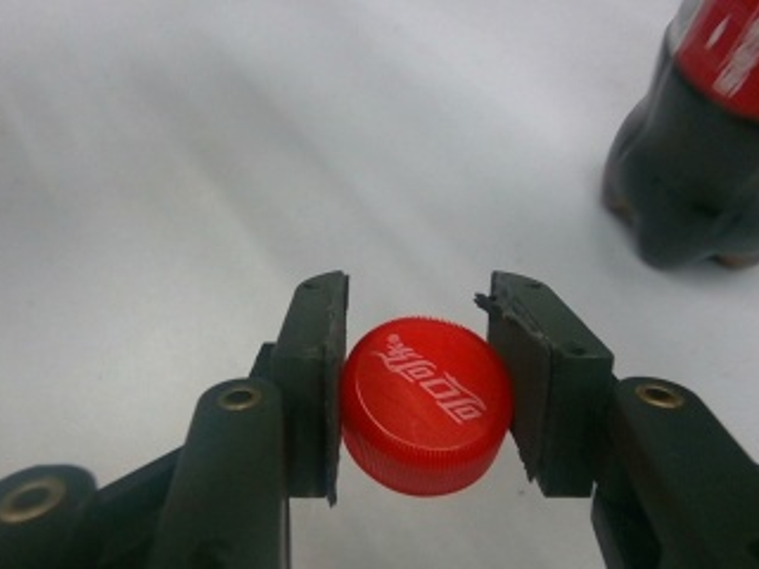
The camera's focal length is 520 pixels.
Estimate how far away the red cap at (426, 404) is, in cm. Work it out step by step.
Real size ≈ 3.0 cm
Opposite edges: (426, 318), (426, 496)
Apparent size = 496 - 318 = 178 px
Distance from the camera = focal length * real size / apparent size = 520 * 3.0 / 178 = 8.8 cm
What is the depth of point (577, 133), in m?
0.20
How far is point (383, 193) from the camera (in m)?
0.19
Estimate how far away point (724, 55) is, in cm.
11.6
